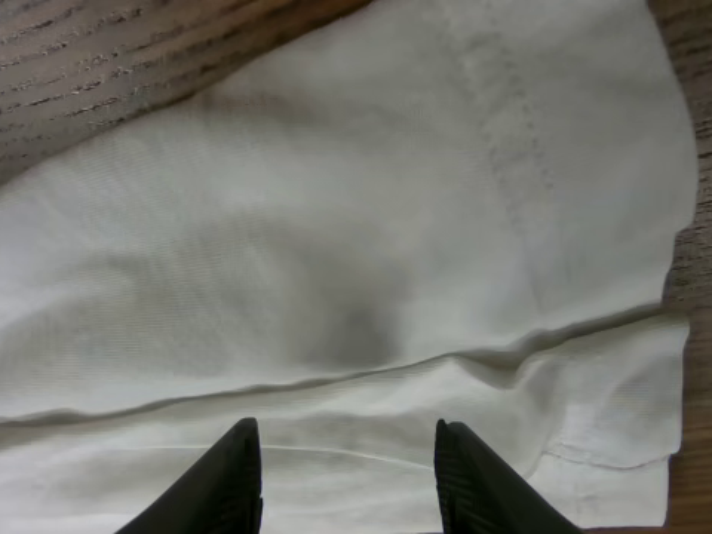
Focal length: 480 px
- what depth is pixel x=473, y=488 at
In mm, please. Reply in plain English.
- In camera coordinates, pixel x=473, y=488 has a depth of 69 mm.
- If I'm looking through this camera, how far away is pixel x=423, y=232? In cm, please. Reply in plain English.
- Relative to the camera, pixel x=423, y=232 sits at a depth of 10.2 cm.
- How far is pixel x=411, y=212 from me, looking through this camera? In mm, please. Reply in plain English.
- The camera is separated from pixel x=411, y=212 by 99 mm.
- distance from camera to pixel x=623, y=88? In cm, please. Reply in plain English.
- In camera coordinates, pixel x=623, y=88 has a depth of 8.5 cm.
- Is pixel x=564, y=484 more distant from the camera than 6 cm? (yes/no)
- Yes
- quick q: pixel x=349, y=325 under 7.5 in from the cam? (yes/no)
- Yes
